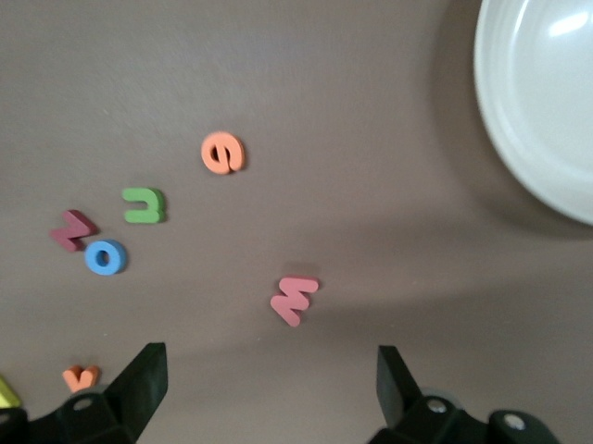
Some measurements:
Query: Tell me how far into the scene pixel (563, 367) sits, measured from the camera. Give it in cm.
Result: 23.9 cm.
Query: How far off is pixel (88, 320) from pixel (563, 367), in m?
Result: 0.336 m.
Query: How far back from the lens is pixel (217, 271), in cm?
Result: 24.8 cm.
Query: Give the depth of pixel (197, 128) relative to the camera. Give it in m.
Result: 0.231 m.
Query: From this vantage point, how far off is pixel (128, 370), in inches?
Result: 4.9 in.
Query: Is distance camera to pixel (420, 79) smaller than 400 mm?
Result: Yes.
